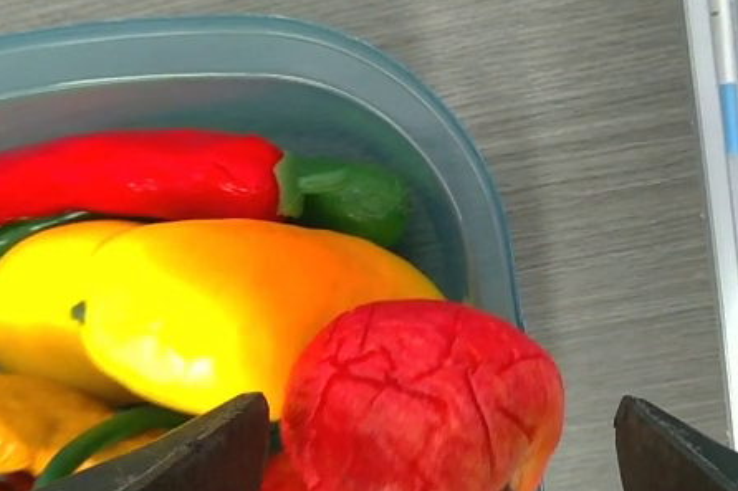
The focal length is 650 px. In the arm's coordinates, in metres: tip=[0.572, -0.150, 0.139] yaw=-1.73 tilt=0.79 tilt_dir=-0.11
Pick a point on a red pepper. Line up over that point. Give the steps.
Red pepper: at (153, 174)
Going straight down, the gripper lands at: (438, 413)
Error right in the image: about -0.087 m
Error up in the image: about 0.061 m
Image right, in the arm's axes = (cos(yaw), sin(yaw)) = (cos(-1.73), sin(-1.73)) = (-0.159, -0.987)
Image up, in the arm's axes = (-sin(yaw), cos(yaw)) = (0.987, -0.159)
Move = error right * image right + error up * image up = -0.087 * (-0.159, -0.987) + 0.061 * (0.987, -0.159) = (0.074, 0.076) m
Goal = tip + move = (0.572, -0.150) + (0.074, 0.076) = (0.646, -0.074) m
Distance to move = sqrt(0.074^2 + 0.076^2) = 0.106 m
Lined up to begin with (within 0.02 m)? 0.106 >= 0.02, so no
